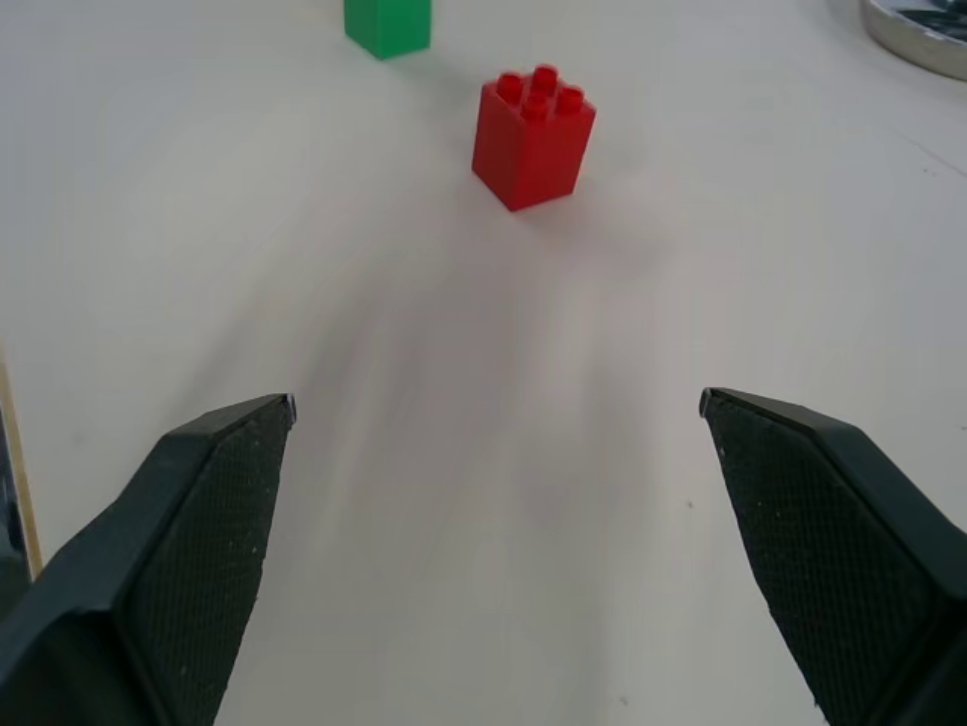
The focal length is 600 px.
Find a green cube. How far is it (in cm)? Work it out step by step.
Location: (389, 23)
Endpoints: (345, 30), (431, 30)
Apparent size = 431 − 345 = 86 px
Physical size ≈ 4.3 cm
Distance from the camera = focal length × physical size ÷ apparent size = 600 × 4.3 ÷ 86 = 30.0 cm
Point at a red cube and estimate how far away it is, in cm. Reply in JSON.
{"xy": [532, 135], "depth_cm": 20.8}
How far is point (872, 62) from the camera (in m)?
0.354
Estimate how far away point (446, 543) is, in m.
0.148
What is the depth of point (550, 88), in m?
0.220
